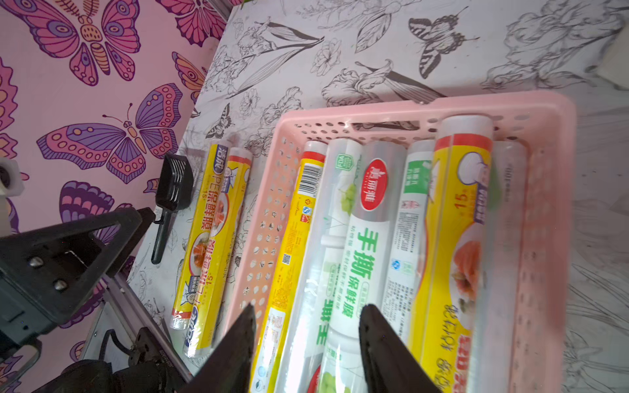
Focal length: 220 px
Question: How far should the end effector advance along its axis to be level with the basket near (x=534, y=118)?
(1) 2.4 in
(2) 4.1 in
Answer: 2

Question: Where does the basket near (x=534, y=118) sit laterally compared with the fingertips?
(1) right by 6.3 in
(2) left by 6.3 in
Answer: 1

